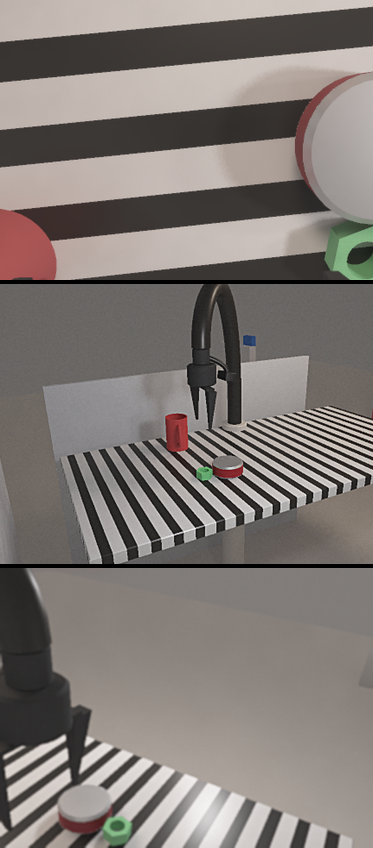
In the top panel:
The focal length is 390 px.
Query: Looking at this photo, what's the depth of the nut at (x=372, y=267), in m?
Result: roughly 0.230 m
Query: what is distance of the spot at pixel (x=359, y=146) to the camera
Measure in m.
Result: roughly 0.198 m
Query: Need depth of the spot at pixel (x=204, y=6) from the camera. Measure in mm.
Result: roughly 233 mm
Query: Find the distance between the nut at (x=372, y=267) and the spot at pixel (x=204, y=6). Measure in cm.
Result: roughly 19.0 cm
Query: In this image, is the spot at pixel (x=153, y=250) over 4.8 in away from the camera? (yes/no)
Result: yes
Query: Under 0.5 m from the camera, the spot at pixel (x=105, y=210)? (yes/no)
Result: yes
